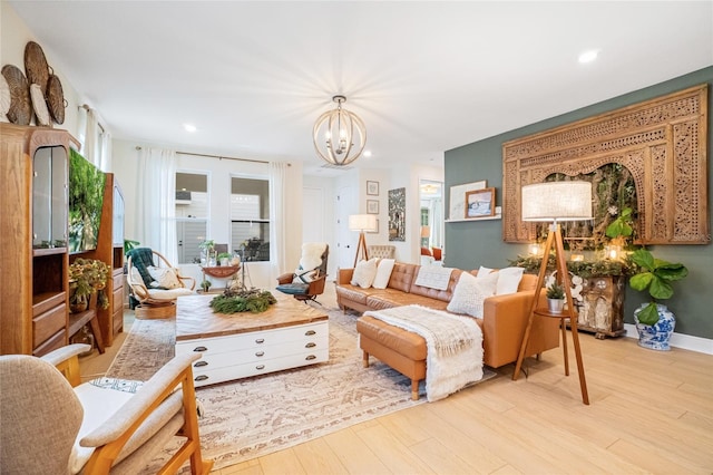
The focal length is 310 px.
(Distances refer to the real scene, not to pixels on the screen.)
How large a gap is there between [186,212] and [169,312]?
2.26 meters

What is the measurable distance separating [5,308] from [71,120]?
2746 millimetres

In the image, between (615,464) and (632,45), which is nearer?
(615,464)

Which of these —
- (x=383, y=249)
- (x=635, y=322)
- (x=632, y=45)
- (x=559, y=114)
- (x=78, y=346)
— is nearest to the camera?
(x=78, y=346)

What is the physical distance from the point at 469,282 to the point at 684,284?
2.33 metres

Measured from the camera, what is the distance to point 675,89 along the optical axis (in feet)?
10.4

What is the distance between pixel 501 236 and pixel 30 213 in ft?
17.0

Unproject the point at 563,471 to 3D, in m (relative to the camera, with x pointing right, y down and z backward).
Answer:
(1.01, 1.15, -1.53)

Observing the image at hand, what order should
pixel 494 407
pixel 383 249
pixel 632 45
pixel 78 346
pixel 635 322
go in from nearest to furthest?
pixel 78 346, pixel 494 407, pixel 632 45, pixel 635 322, pixel 383 249

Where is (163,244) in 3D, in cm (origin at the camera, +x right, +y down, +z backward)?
(-339, 13, -547)

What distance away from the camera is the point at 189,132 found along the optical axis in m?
4.91

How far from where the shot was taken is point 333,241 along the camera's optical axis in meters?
8.45

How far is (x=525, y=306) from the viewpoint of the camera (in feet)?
8.46

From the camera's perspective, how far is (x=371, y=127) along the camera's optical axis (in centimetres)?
464

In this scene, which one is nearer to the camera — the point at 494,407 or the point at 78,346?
the point at 78,346

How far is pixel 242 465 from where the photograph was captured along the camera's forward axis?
5.13ft

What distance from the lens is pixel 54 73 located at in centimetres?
292

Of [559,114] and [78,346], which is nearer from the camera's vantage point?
[78,346]

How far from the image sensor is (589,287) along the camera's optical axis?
357 cm

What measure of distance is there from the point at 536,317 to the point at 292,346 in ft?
6.77

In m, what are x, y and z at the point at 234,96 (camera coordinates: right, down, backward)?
(-1.42, -1.64, -3.62)

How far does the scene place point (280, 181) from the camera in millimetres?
6418

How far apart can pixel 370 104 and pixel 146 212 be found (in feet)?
14.0
